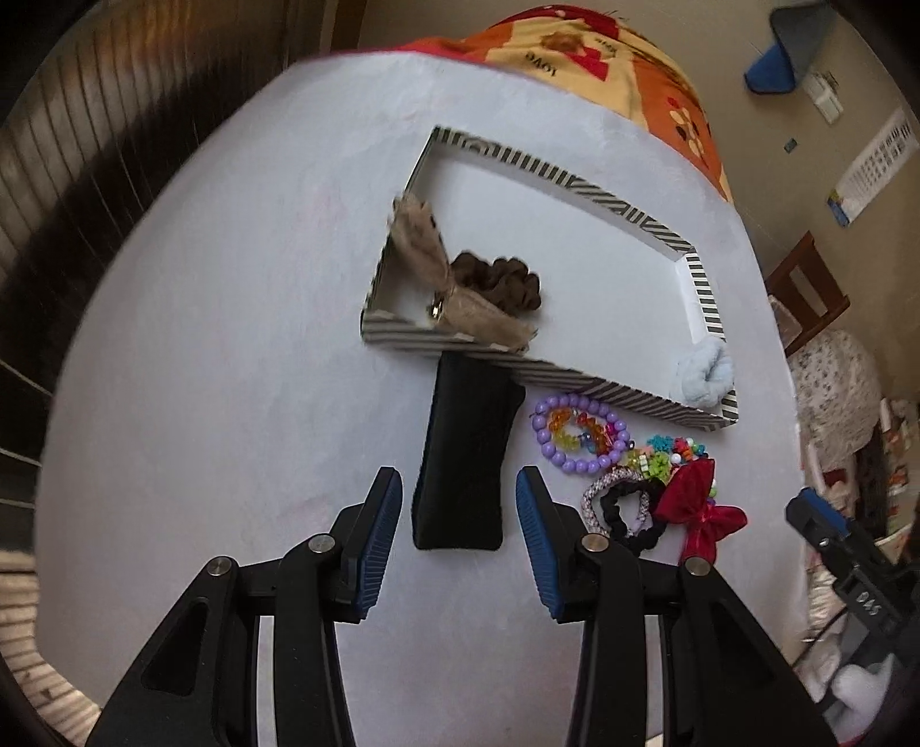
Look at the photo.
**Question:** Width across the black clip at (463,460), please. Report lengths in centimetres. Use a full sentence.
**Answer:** The true width of the black clip at (463,460) is 4.3 cm.

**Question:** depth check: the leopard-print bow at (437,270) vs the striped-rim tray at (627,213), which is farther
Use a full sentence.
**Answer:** Comparing how far the leopard-print bow at (437,270) and the striped-rim tray at (627,213) are from the camera, the farther is the striped-rim tray.

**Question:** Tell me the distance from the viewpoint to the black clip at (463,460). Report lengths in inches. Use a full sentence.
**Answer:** The camera sees the black clip at (463,460) at a depth of 7.0 in.

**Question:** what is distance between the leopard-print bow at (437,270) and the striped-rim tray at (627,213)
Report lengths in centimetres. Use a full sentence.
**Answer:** The segment joining the leopard-print bow at (437,270) and the striped-rim tray at (627,213) has a length of 26.1 cm.

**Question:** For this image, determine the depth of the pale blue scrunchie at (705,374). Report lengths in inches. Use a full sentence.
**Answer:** The pale blue scrunchie at (705,374) is at a depth of 9.7 in.

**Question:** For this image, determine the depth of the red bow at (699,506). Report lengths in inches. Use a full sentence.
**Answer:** The z-distance from the camera to the red bow at (699,506) is 8.5 in.

